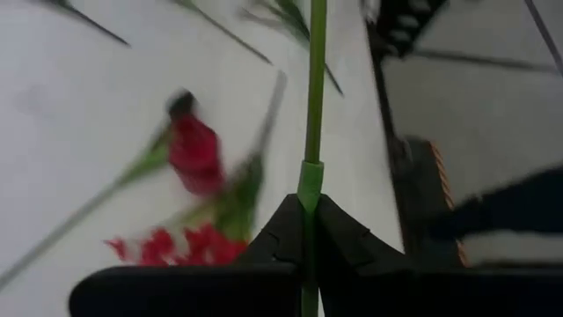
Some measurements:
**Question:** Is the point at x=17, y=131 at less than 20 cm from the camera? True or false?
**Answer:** false

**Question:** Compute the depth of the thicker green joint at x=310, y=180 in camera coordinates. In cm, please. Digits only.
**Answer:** 9.5

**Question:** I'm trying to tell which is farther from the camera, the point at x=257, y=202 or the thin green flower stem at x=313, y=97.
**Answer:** point at x=257, y=202

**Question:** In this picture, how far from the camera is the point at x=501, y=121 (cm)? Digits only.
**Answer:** 160.1

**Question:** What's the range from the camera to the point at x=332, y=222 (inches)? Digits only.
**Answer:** 3.2

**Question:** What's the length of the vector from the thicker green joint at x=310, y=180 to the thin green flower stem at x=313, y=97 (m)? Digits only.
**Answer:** 0.027

